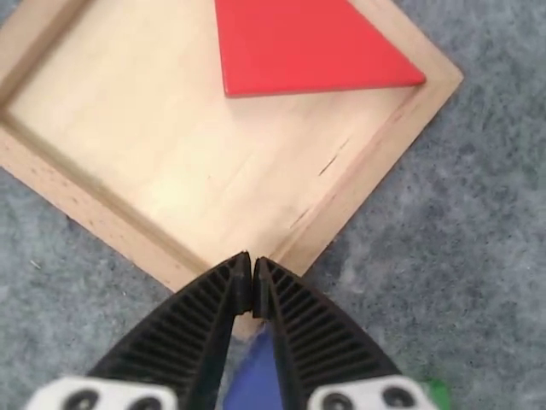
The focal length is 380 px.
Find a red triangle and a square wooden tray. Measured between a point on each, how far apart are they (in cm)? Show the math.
Red triangle: at (281, 46), depth ≈ 12.6 cm
Square wooden tray: at (122, 130), depth ≈ 13.0 cm
Offset in the image plane ≈ 6.0 cm
Depth offset = 13.0 - 12.6 = 0.4 cm
Distance = √(offset in the image plane² + depth offset²) = √(6.0² + 0.4²) = 6.0 cm
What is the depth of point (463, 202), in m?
0.150
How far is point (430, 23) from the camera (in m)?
0.140
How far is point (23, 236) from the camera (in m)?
0.131
